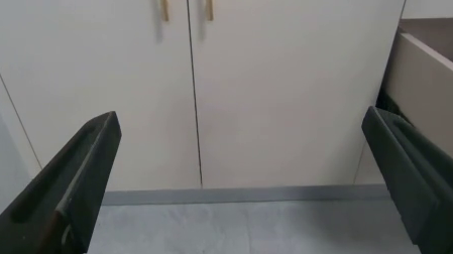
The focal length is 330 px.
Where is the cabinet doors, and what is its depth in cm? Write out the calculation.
Location: (185, 40)
Endpoints: (0, 74), (189, 59)
Apparent span = sqrt((189 - 0)^2 + (74 - 59)^2) = 190 px
Physical span: about 40.1 cm
Depth = focal length * physical span / apparent span = 330 * 40.1 / 190 = 69.6 cm
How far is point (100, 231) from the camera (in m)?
0.95
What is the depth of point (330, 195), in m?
1.01
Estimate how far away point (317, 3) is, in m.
0.61
